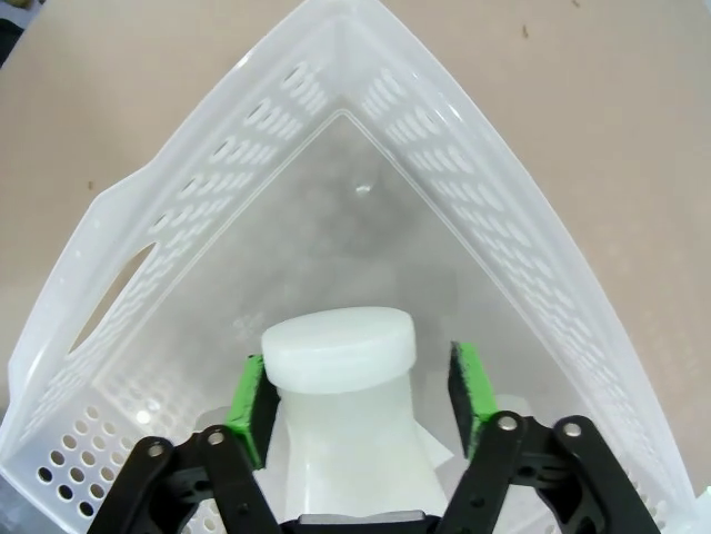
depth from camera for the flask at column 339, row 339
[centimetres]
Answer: 12.1
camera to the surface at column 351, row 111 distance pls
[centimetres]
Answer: 14.3
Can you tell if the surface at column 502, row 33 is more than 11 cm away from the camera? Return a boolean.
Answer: true
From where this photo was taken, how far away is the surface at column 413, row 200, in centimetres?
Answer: 15.5
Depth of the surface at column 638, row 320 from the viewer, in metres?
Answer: 0.176
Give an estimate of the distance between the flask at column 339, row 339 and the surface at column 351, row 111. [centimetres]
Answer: 8.4
